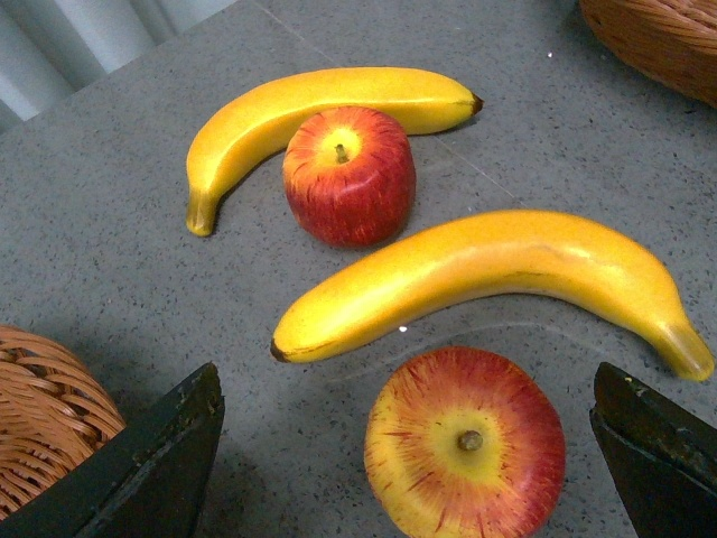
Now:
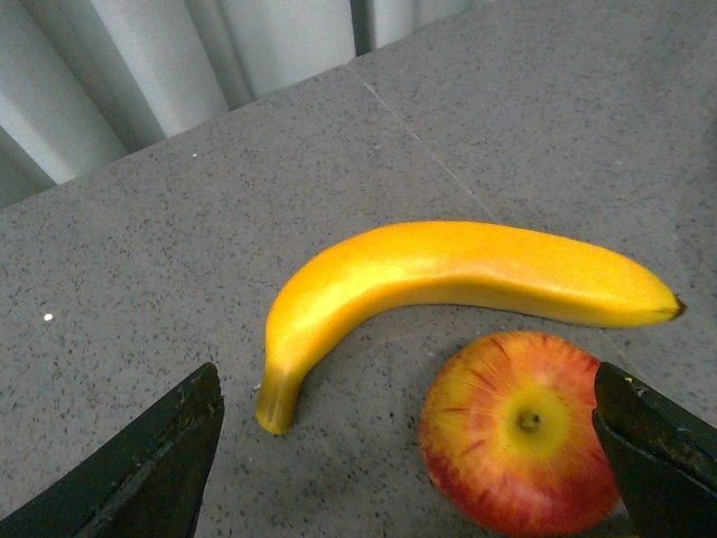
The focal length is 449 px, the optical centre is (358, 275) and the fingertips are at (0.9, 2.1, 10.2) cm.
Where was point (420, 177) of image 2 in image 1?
[305, 64]
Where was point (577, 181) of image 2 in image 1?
[424, 46]
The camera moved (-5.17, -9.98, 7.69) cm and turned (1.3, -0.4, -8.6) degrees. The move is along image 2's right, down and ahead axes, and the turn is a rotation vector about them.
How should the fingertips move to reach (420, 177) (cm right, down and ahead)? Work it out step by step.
Same point in image 1: (305, 64)
Lens distortion: small
Without the rotation = (305, 64) rotated by (-1.3, 0.4, 8.6) degrees = (340, 71)
Parallax in y = 71 - 177 = -106 px
Pixels from centre = 71 - 275 = -204 px
Depth = (focal length * move down - pixels from centre * move ahead) / parallax = (449 * (-9.98) - (-204) * 7.69) / (-106) = (-4481.02 - (-1568.76)) / (-106) = -2912.26 / (-106) = 27.5 cm
Right of the camera = (x - centre x) * depth / focal length = (420 - 358) * 27.5 / 449 = 3.8 cm
Down from the camera = (y - centre y) * depth / focal length = (177 - 275) * 27.5 / 449 = -6.0 cm
From the fingertips = (right, down, depth) - fingertips = (3.8, -6.0, 27.5) - (0.9, 2.1, 10.2) = (2.9, -8.1, 17.3) cm
If I closed now, would that point be between the fingertips? no
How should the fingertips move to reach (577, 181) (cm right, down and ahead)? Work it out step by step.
Same point in image 1: (424, 46)
Lens distortion: small
Without the rotation = (424, 46) rotated by (-1.3, 0.4, 8.6) degrees = (459, 71)
Parallax in x = 459 - 577 = -118 px
Pixels from centre = 459 - 358 = 101 px
Depth = (focal length * move right - pixels from centre * move ahead) / parallax = (449 * (-5.17) - 101 * 7.69) / (-118) = (-2321.33 - 776.69) / (-118) = -3098.02 / (-118) = 26.3 cm
Right of the camera ≈ 13.0 cm
Down from the camera ≈ -5.6 cm
From the fingertips = (right, down, depth) - fingertips = (13.0, -5.6, 26.3) - (0.9, 2.1, 10.2) = (12.1, -7.7, 16.1) cm
If I closed now, would that point be between the fingertips? no
